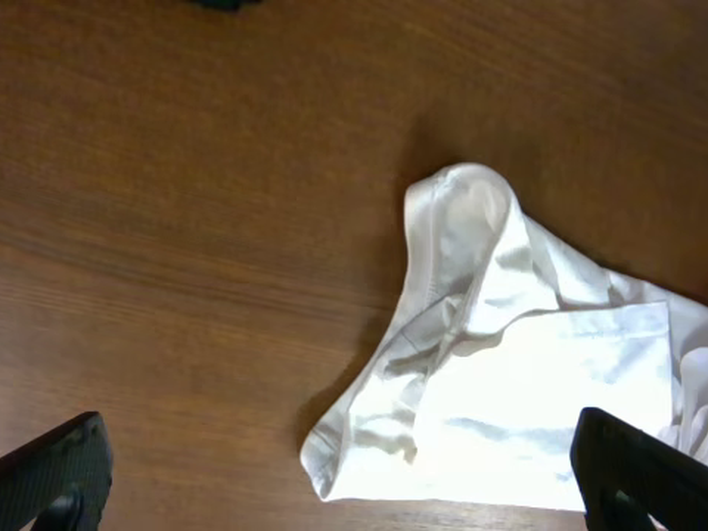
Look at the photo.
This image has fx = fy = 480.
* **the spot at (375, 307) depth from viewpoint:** 28 cm.
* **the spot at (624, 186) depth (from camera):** 31 cm.
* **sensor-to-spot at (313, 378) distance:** 27 cm.
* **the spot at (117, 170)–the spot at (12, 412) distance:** 13 cm.
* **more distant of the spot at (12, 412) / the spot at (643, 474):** The spot at (12, 412).
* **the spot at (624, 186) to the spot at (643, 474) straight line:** 28 cm.
